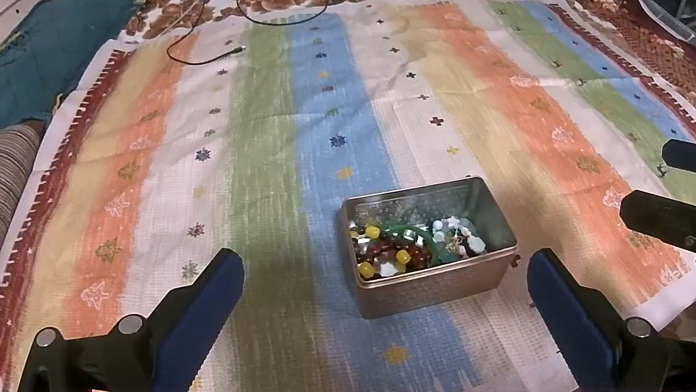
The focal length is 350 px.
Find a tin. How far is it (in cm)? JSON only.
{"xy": [430, 282], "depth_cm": 26.8}
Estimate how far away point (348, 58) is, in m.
0.62
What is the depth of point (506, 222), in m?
0.30
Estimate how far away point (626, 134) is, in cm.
48.6
